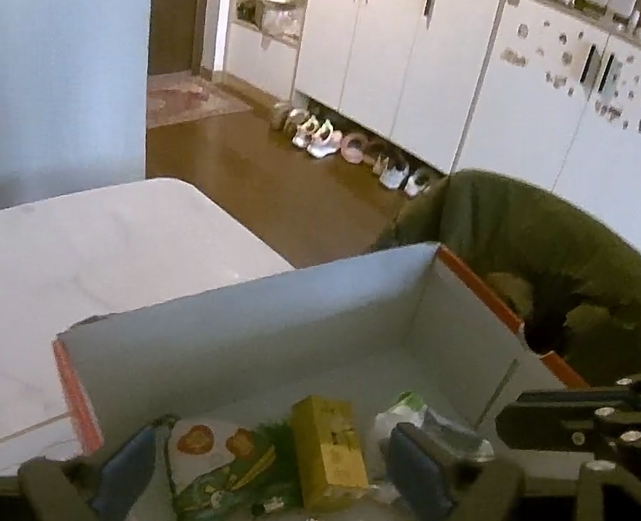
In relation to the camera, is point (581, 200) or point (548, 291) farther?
point (581, 200)

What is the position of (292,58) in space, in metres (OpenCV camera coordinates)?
(-0.125, -1.004, 2.557)

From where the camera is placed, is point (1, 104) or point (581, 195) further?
point (581, 195)

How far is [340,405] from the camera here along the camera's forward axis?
1.143 feet

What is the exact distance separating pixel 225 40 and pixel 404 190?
55.85 inches

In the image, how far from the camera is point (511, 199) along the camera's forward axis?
0.719 metres

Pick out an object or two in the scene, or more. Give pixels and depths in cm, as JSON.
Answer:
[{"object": "open cardboard box", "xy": [360, 305], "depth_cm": 39.0}, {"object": "white pouch bearing orange patches", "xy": [201, 440], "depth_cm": 29.3}, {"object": "yellow carton", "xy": [329, 450], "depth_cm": 31.5}, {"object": "green printed pouch", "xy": [230, 480], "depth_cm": 28.4}]

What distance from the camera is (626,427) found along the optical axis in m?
0.145

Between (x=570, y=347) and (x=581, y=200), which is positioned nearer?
(x=570, y=347)

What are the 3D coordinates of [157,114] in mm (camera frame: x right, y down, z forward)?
(-788, -732, 2522)

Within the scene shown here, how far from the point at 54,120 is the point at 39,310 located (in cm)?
91.1

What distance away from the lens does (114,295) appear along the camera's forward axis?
17.31 inches

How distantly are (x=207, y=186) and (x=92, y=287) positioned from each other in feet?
5.525

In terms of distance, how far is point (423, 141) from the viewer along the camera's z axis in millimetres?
2124

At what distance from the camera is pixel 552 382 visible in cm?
32.2

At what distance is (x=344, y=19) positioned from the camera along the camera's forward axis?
2222mm

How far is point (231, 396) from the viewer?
36.4 centimetres

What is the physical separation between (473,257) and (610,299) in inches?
8.10
